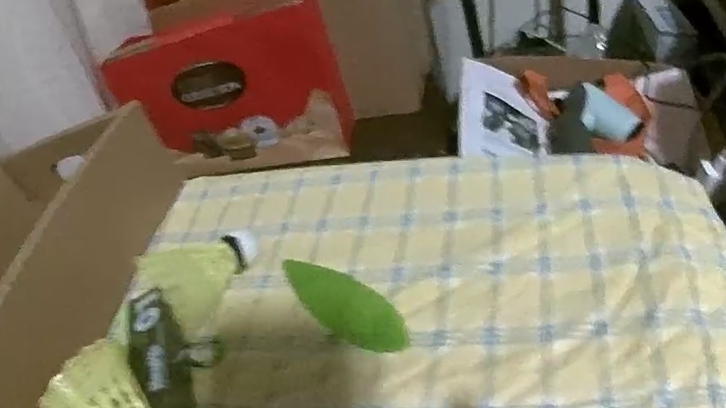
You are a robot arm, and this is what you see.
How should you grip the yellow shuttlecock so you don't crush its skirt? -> Gently, by its firm rounded base
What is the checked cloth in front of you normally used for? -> Covering and protecting a table
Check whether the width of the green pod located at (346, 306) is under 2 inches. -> yes
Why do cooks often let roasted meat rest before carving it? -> So it keeps its juices
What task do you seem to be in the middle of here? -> It looks like picking up or sorting small items on a cloth-covered surface, though the exact goal isn't clear.
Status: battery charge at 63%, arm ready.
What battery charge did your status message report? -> 63%
